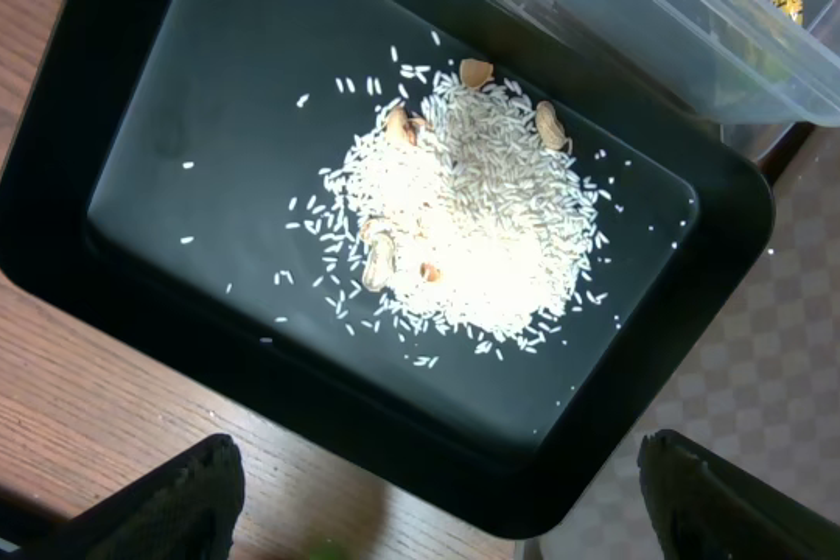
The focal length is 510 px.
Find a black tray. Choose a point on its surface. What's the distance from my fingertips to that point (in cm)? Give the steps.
Where the fingertips would meet: pixel (432, 460), depth ≈ 9.5 cm
Black tray: pixel (487, 433), depth ≈ 25.5 cm
Ahead = object depth - fingertip depth = 25.5 - 9.5 = 16.0 cm
Right of the fingertips ≈ 2.6 cm
Down from the fingertips ≈ 4.3 cm
Total distance = sqrt(ahead^2 + right^2 + down^2) = sqrt(16.0^2 + 2.6^2 + 4.3^2) = 16.8 cm
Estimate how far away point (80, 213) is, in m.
0.233
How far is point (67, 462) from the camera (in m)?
0.267
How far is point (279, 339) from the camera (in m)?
0.247
